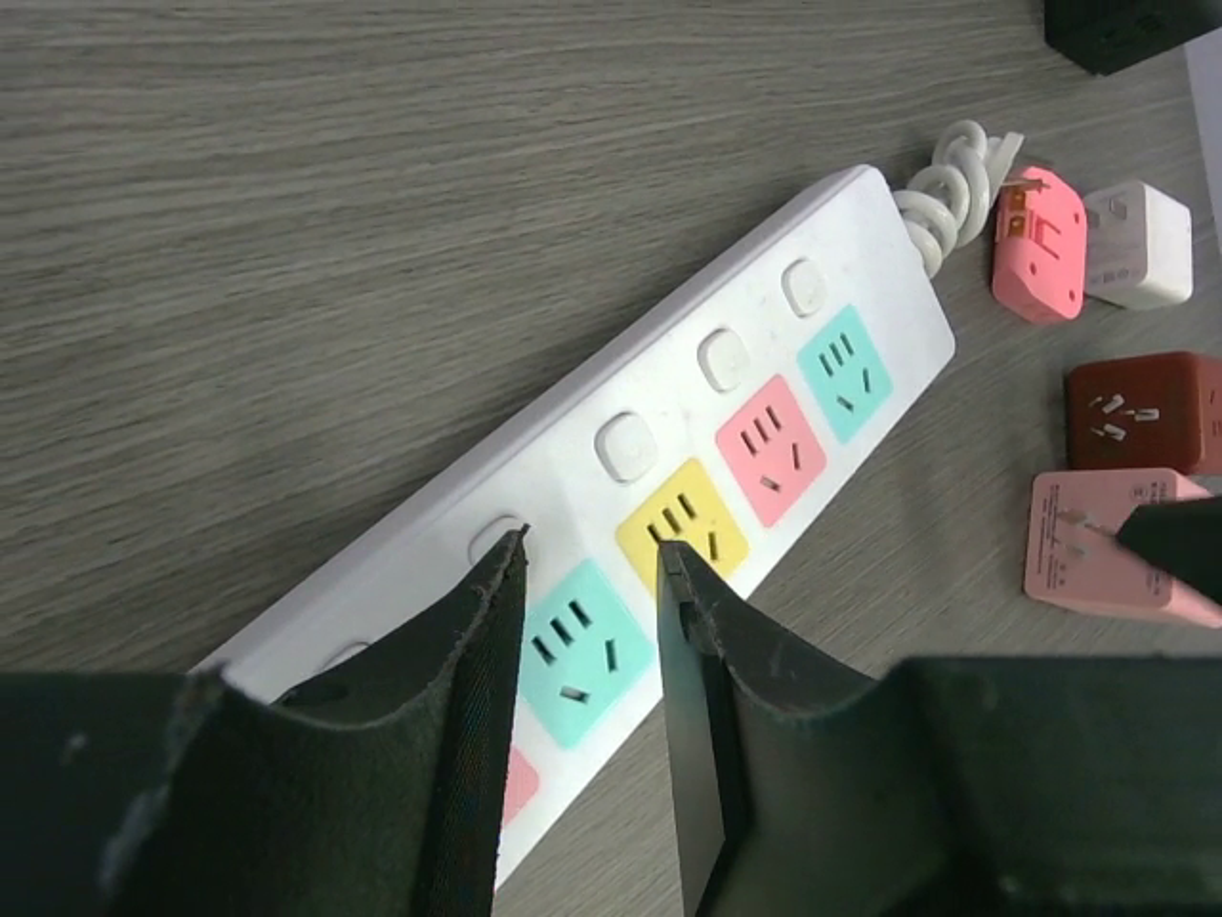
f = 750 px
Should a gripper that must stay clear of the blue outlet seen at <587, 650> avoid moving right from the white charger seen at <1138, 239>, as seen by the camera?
no
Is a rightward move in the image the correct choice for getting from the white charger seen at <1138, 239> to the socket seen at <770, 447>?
no
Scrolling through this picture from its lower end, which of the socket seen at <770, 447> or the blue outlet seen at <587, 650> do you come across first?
the blue outlet
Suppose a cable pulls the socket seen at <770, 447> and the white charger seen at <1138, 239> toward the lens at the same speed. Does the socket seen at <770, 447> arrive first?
yes
